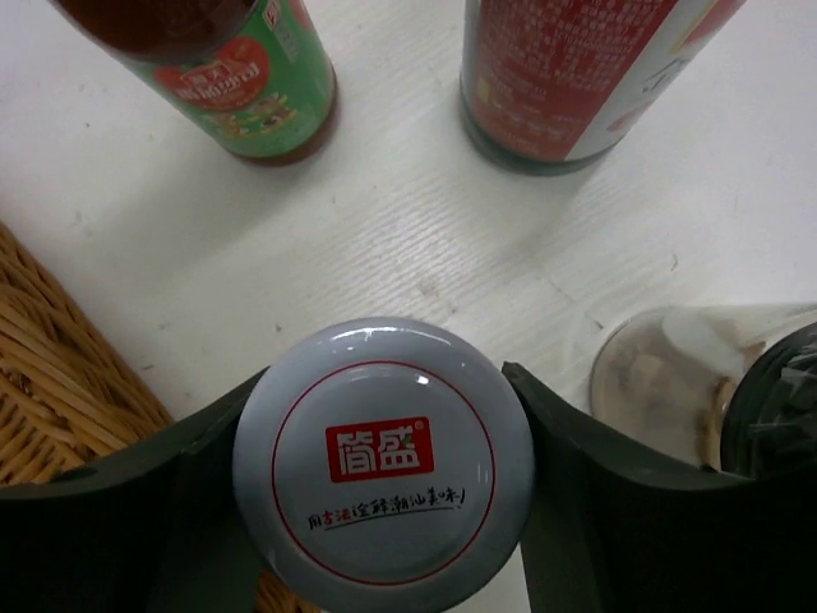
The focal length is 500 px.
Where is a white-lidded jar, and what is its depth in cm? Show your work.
Location: (384, 479)
Edge pixels: (232, 464), (534, 464)
Size in the image = 534 − 232 = 302 px
Actual size ≈ 5.6 cm
Distance = focal length × actual size / size in the image = 500 × 5.6 / 302 = 9.3 cm
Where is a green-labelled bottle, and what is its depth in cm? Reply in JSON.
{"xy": [249, 83], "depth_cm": 13.8}
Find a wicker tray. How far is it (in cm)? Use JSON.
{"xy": [58, 383], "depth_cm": 14.0}
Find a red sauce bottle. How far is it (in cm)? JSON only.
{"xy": [567, 77], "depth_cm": 11.8}
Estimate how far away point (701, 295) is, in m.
0.188
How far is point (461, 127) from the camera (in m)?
0.196
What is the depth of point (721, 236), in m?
0.189
